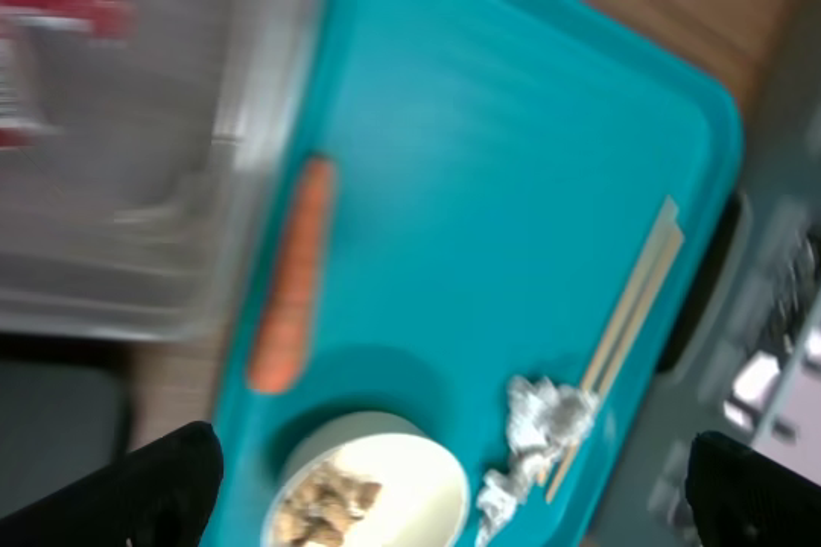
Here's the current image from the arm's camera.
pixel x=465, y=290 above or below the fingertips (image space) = Above
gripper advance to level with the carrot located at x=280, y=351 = 139 mm
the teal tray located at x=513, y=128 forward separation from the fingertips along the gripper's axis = 236 mm
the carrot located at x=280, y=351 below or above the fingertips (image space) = Above
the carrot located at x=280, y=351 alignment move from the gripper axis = Left 90 mm, down 75 mm
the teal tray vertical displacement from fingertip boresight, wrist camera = Up 20 mm
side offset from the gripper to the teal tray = Right 34 mm
